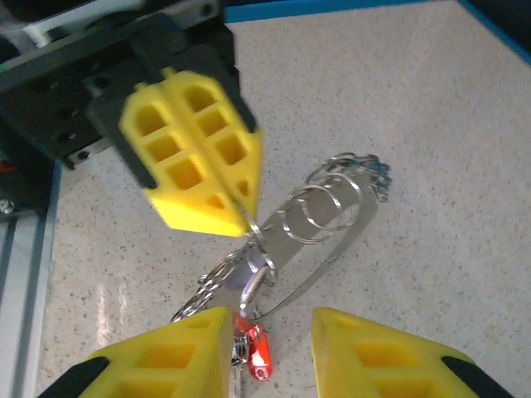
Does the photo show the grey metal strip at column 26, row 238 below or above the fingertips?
In the photo, the grey metal strip at column 26, row 238 is above the fingertips.
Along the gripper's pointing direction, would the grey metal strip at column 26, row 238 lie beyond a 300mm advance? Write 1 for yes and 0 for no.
0
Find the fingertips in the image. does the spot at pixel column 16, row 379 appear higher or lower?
The spot at pixel column 16, row 379 is lower in the image.
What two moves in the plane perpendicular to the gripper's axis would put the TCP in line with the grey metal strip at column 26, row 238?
The gripper should go 25.1cm to the left and 10.9cm down.
